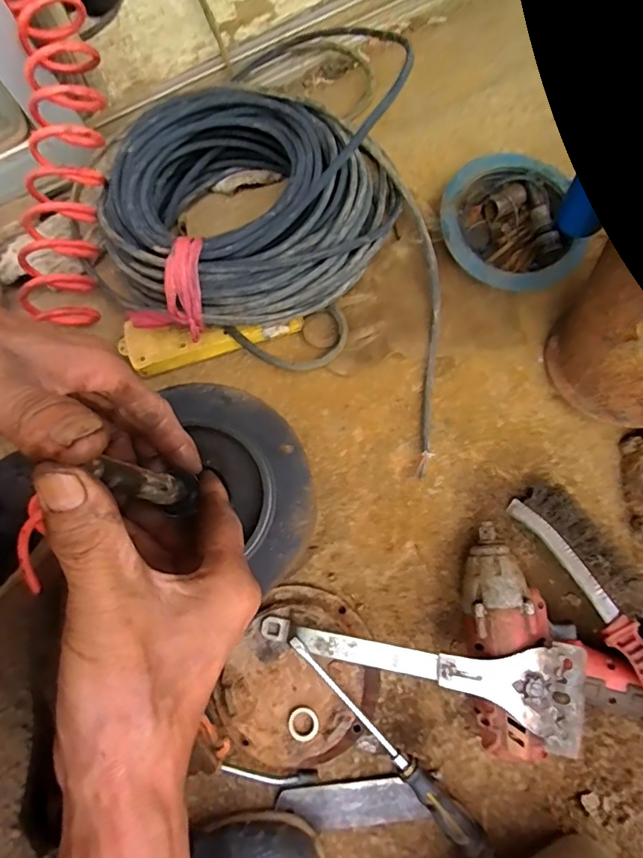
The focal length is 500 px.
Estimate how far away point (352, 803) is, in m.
0.447
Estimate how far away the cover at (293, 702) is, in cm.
45.2
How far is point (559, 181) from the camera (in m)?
0.508
